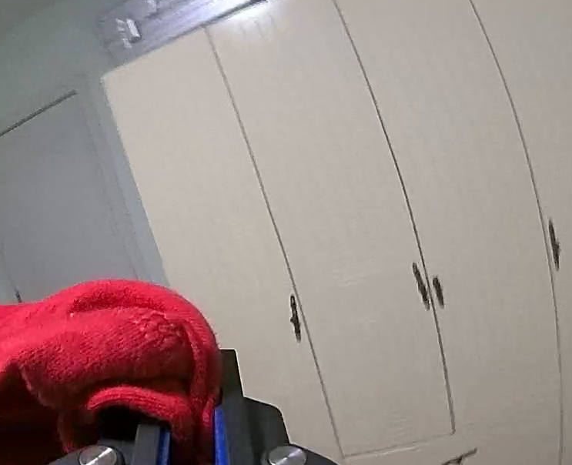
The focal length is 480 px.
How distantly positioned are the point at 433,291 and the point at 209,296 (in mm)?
705

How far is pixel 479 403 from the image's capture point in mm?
1403

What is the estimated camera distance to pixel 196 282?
59.89 inches

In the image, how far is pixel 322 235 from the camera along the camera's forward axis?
1.426 meters

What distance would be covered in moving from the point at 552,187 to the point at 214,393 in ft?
4.706

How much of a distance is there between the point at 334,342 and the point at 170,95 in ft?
3.061

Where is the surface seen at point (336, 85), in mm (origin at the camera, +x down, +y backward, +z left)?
(-426, -1346, -156)

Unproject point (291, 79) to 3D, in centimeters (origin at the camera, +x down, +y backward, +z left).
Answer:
(-45.0, -136.8, -2.7)

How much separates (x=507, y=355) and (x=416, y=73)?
88.8 centimetres

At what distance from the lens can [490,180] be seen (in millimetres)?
1302

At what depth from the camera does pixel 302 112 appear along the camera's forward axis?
4.520ft

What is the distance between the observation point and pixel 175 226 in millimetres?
1505

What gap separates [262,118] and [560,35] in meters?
0.978

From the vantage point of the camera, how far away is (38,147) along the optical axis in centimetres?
218.0

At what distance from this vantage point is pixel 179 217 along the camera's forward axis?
4.909 feet

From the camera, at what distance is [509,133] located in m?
1.269

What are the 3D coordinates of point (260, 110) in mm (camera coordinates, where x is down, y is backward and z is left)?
(-365, -1401, 69)

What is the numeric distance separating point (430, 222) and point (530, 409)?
2.381 ft
